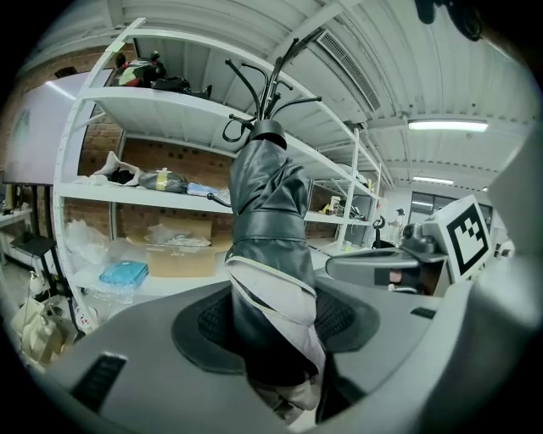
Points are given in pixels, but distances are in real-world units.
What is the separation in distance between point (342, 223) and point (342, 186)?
21.25 inches

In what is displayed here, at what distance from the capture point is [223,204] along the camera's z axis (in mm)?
381

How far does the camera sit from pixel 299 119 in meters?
0.979

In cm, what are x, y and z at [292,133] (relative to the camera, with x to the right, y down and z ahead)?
(21.7, -91.7, 127.0)

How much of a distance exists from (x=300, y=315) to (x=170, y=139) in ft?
4.035

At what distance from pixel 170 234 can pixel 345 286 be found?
2.667 ft

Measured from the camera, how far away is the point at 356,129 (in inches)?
41.14

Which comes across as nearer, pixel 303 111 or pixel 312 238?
pixel 303 111

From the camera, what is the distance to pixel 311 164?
0.991 m

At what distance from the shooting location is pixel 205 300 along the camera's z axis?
6.7cm

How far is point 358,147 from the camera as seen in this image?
3.671ft

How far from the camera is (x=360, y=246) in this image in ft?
6.139

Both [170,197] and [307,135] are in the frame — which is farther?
[307,135]

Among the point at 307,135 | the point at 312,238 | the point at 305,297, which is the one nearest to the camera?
the point at 305,297

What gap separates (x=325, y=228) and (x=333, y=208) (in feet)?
3.663

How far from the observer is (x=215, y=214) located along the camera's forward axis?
1.134 metres

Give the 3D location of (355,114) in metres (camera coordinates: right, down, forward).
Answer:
(1.168, -1.450, 1.342)

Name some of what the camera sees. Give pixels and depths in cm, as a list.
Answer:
- umbrella (270, 246): 8.7 cm
